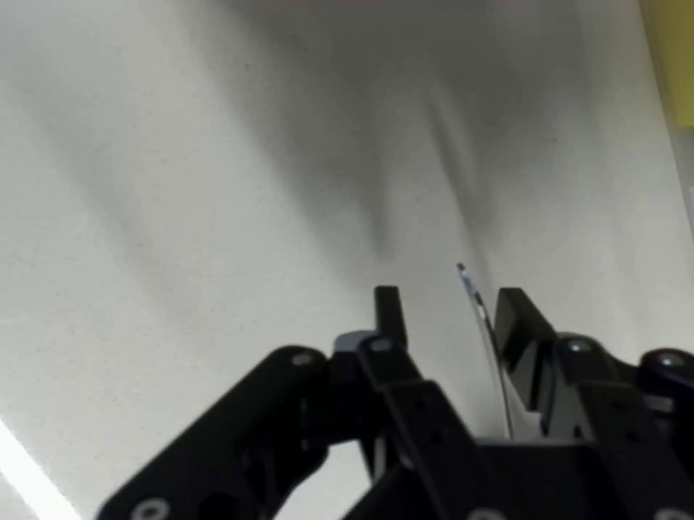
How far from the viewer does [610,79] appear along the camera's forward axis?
8.37 inches

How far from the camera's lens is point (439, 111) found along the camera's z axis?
199mm

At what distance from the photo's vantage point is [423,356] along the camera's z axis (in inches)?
8.31

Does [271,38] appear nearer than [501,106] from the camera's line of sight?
Yes

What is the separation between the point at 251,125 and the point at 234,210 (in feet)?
0.099

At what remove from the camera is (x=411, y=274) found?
8.07 inches

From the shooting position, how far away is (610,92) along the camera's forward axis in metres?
0.214

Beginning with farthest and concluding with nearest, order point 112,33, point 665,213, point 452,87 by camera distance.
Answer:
point 665,213 > point 452,87 > point 112,33

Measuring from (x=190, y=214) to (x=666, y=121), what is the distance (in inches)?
7.66

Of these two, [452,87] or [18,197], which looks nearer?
[18,197]

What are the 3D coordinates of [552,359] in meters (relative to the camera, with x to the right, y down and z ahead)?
(0.051, 0.024, 0.130)

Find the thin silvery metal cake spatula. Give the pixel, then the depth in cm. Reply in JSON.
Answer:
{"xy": [483, 316], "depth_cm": 21.3}

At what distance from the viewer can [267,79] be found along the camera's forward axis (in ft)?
0.601

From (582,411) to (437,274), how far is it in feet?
0.359

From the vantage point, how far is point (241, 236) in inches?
7.42

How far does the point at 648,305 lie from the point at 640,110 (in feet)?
0.274

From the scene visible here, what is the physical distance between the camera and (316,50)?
0.186 m

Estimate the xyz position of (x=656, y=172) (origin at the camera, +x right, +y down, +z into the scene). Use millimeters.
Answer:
(130, -37, 223)
